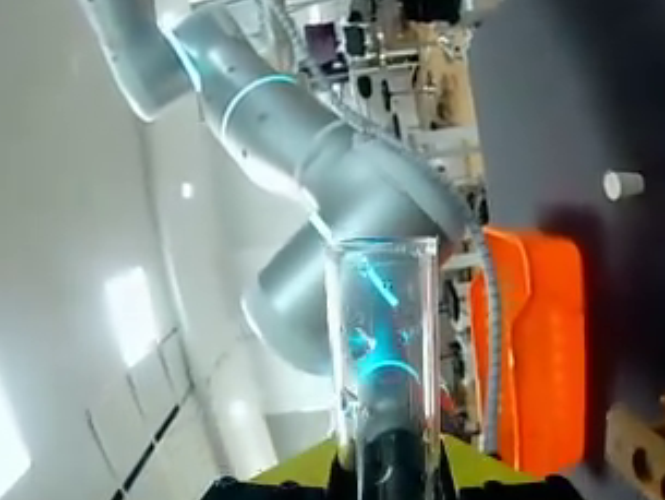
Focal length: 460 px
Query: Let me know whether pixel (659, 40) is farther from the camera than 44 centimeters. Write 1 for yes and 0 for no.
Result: 0
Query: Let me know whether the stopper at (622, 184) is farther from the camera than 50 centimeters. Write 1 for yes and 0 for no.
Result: 0
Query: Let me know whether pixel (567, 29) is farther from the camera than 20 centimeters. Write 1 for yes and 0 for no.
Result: 1
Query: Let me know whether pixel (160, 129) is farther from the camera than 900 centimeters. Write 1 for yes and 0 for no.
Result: 0
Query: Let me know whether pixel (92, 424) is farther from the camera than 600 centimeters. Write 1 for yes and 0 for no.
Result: 0
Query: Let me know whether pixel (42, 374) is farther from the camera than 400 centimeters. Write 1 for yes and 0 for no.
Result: 0
